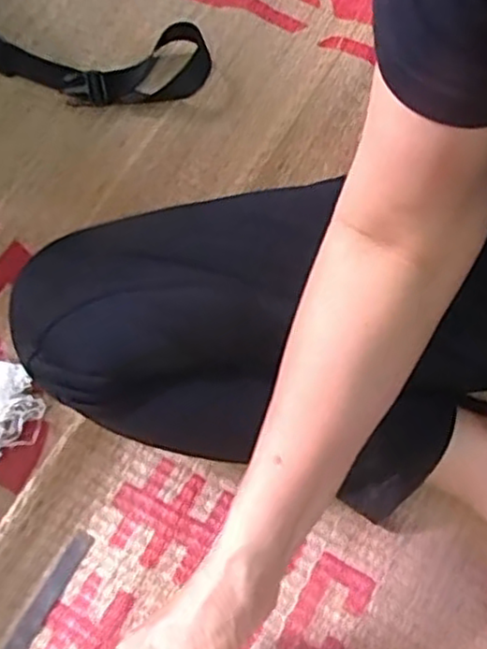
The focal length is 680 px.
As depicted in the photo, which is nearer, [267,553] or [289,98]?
[267,553]

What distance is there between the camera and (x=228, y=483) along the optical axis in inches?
20.62

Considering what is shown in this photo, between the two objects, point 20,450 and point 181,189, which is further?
point 181,189

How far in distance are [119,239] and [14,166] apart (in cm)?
21.8

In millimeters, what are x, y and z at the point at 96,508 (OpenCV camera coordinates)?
(-104, 135, 524)

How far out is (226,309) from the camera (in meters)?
0.440

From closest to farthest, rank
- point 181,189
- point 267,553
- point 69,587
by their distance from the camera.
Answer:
point 267,553, point 69,587, point 181,189

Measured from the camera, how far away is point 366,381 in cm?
37.0

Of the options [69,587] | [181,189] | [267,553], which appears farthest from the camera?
[181,189]

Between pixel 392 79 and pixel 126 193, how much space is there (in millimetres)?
378

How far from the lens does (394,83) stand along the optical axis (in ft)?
0.891

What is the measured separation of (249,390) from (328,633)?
0.185 m

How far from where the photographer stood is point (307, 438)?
373 mm

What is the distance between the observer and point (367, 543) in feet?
1.631

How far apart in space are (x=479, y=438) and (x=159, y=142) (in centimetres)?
38.2

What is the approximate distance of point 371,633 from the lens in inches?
18.75

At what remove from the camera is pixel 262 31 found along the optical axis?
0.669 metres

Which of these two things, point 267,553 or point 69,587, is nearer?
point 267,553

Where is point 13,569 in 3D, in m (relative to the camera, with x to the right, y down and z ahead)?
(-0.155, 0.168, 0.501)

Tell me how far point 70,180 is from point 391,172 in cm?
38.4

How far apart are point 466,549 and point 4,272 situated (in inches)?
16.88

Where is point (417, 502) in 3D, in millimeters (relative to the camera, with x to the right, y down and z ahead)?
(131, 133, 501)

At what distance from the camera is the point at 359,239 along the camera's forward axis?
35.9 cm
